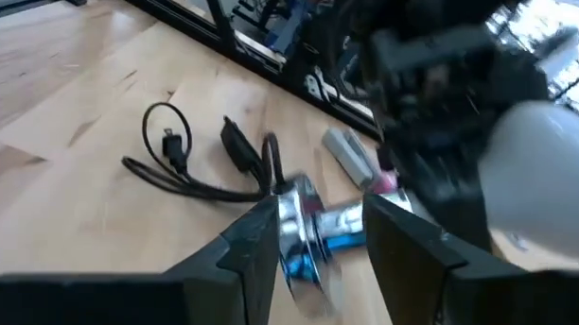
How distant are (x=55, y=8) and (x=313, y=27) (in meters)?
0.37

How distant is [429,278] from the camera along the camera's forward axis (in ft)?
0.22

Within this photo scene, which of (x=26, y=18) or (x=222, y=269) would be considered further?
(x=26, y=18)

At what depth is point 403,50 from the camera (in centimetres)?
15.3

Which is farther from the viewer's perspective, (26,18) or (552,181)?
(26,18)

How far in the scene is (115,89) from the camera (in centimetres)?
33.8

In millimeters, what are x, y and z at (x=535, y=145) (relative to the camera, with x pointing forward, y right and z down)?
(148, 120, -9)

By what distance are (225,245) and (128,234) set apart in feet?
0.64

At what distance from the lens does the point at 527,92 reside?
159 mm

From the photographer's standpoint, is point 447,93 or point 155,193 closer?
point 447,93

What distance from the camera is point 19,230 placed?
0.19m

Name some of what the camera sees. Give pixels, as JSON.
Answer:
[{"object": "bulb", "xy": [542, 161]}, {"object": "socket", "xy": [298, 246]}]

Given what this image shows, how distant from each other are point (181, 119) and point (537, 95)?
329 mm

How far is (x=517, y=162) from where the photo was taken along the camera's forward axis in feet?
0.50

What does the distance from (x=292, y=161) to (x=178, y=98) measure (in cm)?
17.2

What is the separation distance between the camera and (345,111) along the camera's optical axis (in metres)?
0.66

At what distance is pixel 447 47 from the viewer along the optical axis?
148mm

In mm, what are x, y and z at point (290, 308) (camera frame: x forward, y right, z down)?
(258, 1, 123)
